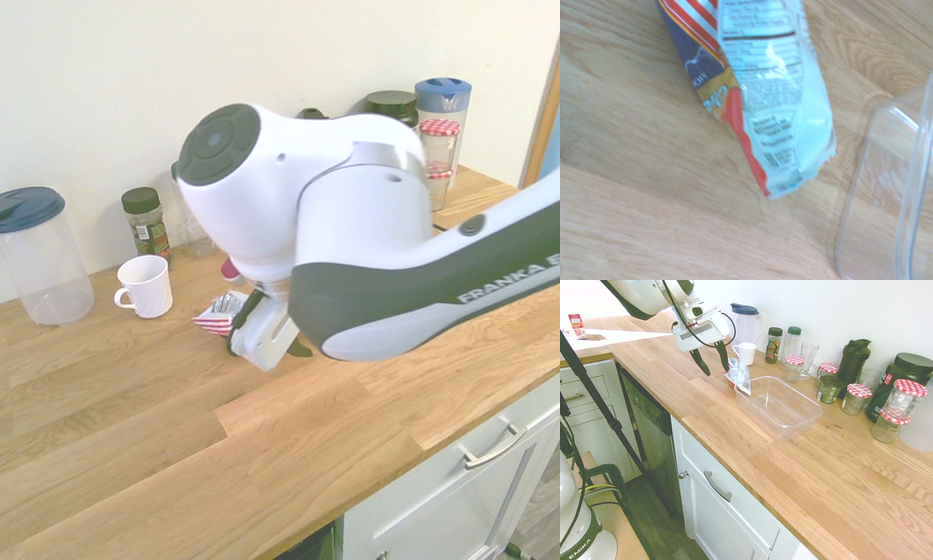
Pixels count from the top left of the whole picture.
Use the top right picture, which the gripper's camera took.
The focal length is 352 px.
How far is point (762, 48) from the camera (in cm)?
20.2
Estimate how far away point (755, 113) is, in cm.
20.5
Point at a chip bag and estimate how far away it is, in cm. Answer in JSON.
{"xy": [763, 98], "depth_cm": 20.5}
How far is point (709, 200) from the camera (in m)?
0.236
